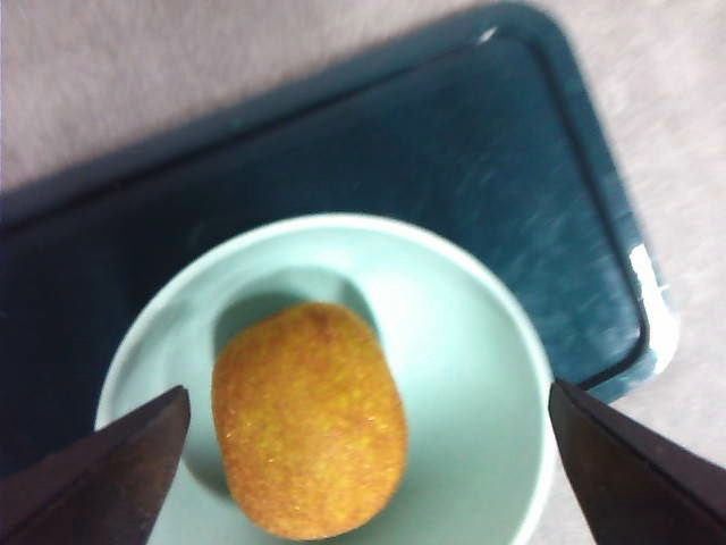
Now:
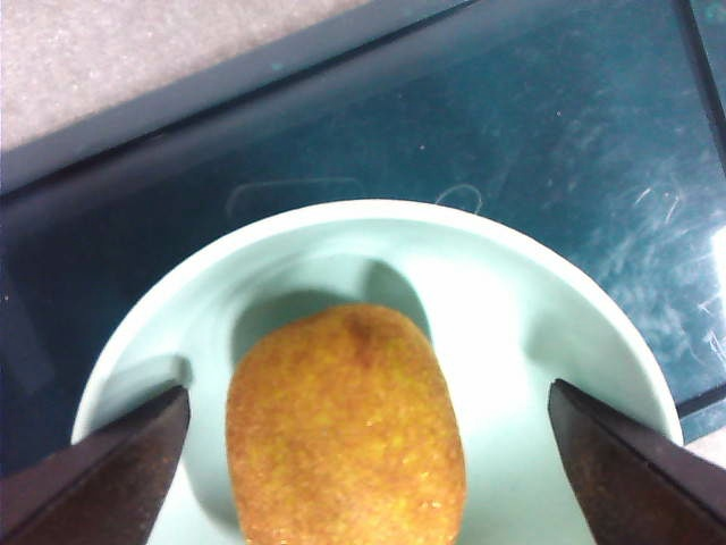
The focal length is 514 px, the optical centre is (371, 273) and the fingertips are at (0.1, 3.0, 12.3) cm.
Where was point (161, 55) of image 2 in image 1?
[139, 115]
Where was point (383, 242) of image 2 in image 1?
[333, 252]
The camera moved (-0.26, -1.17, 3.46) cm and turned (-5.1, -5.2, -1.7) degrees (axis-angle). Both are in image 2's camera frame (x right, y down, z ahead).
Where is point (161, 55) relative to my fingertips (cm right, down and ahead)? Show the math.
In image 1: (139, 115)
Lens distortion: small
Without the rotation = (139, 115) rotated by (5.1, 5.2, 1.7) degrees = (192, 64)
Shift in x = 192 - 161 = 31 px
Pixels from centre = 192 - 371 = -179 px
Depth = (focal length · move right - pixels from centre · move ahead) / shift = (514 · (-0.26) - (-179) · 3.46) / 31 = (-133.64 - (-619.34)) / 31 = 485.7 / 31 = 15.7 cm
Right of the camera = (x - centre x) · depth / focal length = (161 - 371) · 15.7 / 514 = -6.4 cm
Down from the camera = (y - centre y) · depth / focal length = (55 - 273) · 15.7 / 514 = -6.7 cm
Offset = (right, down, depth) - fingertips = (-6.4, -6.7, 15.7) - (0.1, 3.0, 12.3) = (-6.5, -9.7, 3.4) cm
Between the fingers? no
